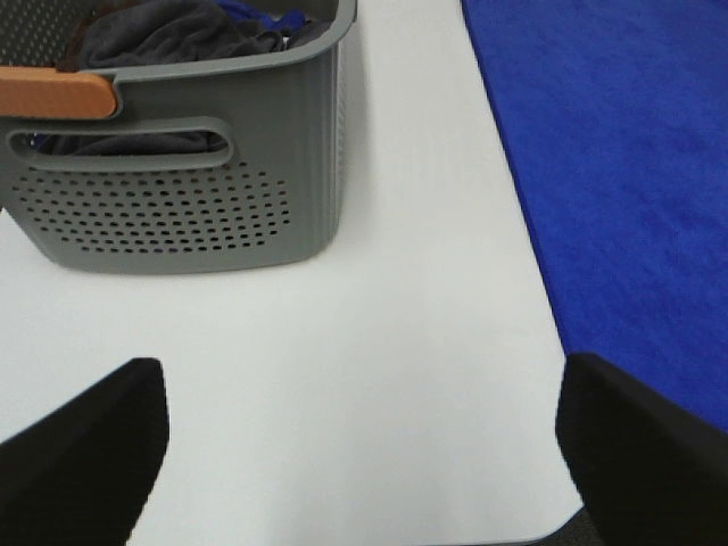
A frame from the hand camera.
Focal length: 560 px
**Question:** Which object lies further away from the lens, the surface at (548, 211) or the surface at (228, 79)? Use a full sentence.
**Answer:** Of the two, the surface at (548, 211) and the surface at (228, 79), the farther is the surface at (548, 211).

**Question:** Nearer to camera: the surface at (204, 41), or the surface at (294, 237)? Use a full sentence.
**Answer:** Of the surface at (204, 41) and the surface at (294, 237), the camera is closer to the surface at (294, 237).

**Question:** Can you tell if the surface at (634, 84) is closer to the camera than the surface at (99, 522)?
**Answer:** No

**Question:** How far from the camera would you say the surface at (240, 36) is? Use a full sentence.
**Answer:** The distance between the lens and the surface at (240, 36) is 52.4 cm.

